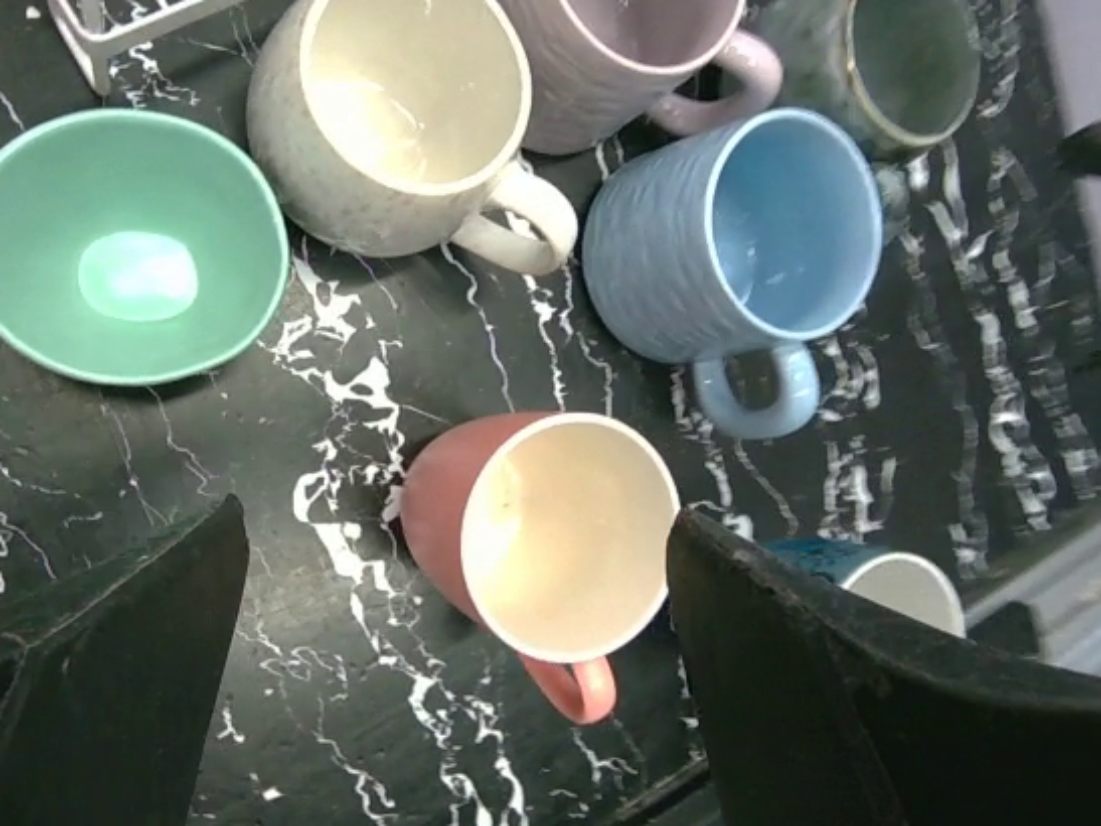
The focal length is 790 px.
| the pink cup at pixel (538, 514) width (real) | 9.4 cm |
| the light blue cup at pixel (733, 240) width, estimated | 11.8 cm |
